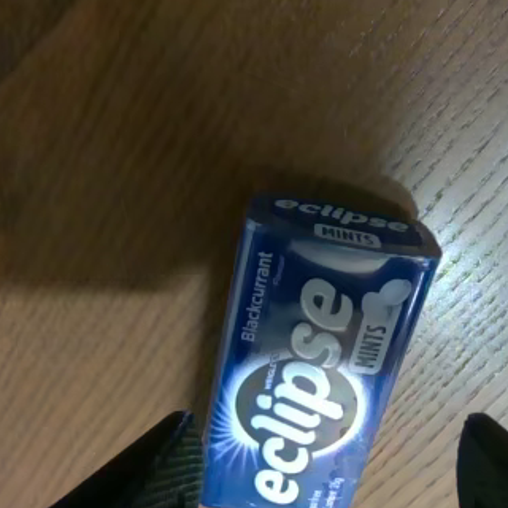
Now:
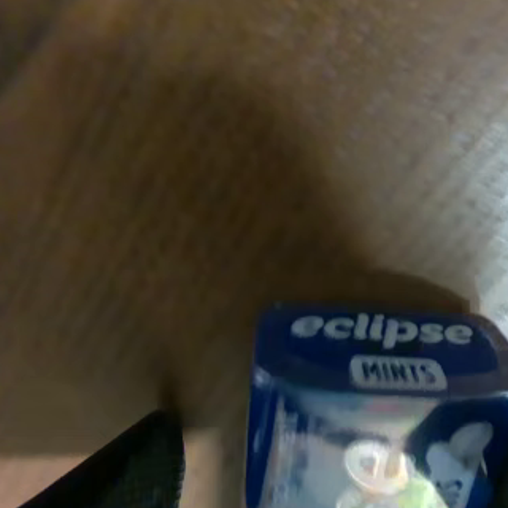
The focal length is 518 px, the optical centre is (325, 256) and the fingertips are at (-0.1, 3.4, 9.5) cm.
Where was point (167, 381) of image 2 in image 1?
[172, 250]
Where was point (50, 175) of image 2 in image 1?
[87, 88]
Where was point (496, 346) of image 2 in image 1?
[423, 236]
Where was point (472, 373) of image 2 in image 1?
[401, 245]
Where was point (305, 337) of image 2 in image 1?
[284, 208]
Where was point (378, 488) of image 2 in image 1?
[325, 323]
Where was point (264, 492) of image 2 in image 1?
[241, 315]
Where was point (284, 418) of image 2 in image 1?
[262, 257]
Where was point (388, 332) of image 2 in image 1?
[345, 216]
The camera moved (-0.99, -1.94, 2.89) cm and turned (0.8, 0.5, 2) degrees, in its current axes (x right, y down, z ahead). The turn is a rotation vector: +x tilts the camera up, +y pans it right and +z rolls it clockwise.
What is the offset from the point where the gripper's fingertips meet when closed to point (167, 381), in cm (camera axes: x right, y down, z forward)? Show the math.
Same point in image 1: (172, 250)
Lens distortion: small
Corrected for the turn = (172, 250) rotated by (-0.8, -0.5, -2) degrees = (167, 263)
Shift in y = 263 - 381 = -118 px
Pixels from centre = 263 - 256 = 7 px
Depth = (focal length · move down - pixels from centre · move ahead) / shift = (518 · (-1.94) - 7 · 2.89) / (-118) = (-1004.92 - 20.23) / (-118) = -1025.15 / (-118) = 8.7 cm
Right of the camera = (x - centre x) · depth / focal length = (167 - 325) · 8.7 / 518 = -2.7 cm
Down from the camera = (y - centre y) · depth / focal length = (381 - 256) · 8.7 / 518 = 2.1 cm
Offset = (right, down, depth) - fingertips = (-2.7, 2.1, 8.7) - (-0.1, 3.4, 9.5) = (-2.6, -1.3, -0.8) cm
If I closed now, would that point be between the fingertips? maybe
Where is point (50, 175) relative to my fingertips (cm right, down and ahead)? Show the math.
Same point in image 1: (87, 88)
Lens distortion: small
Corrected for the turn = (87, 88) rotated by (-0.8, -0.5, -2) degrees = (77, 104)
Shift in y = 104 - 175 = -71 px
Pixels from centre = 104 - 256 = -152 px
Depth = (focal length · move down - pixels from centre · move ahead) / shift = (518 · (-1.94) - (-152) · 2.89) / (-71) = (-1004.92 - (-439.28)) / (-71) = -565.64 / (-71) = 8.0 cm
Right of the camera = (x - centre x) · depth / focal length = (50 - 325) · 8.0 / 518 = -4.2 cm
Down from the camera = (y - centre y) · depth / focal length = (175 - 256) · 8.0 / 518 = -1.3 cm
Offset = (right, down, depth) - fingertips = (-4.2, -1.3, 8.0) - (-0.1, 3.4, 9.5) = (-4.1, -4.7, -1.5) cm
If I closed now, would that point be between the fingertips? no
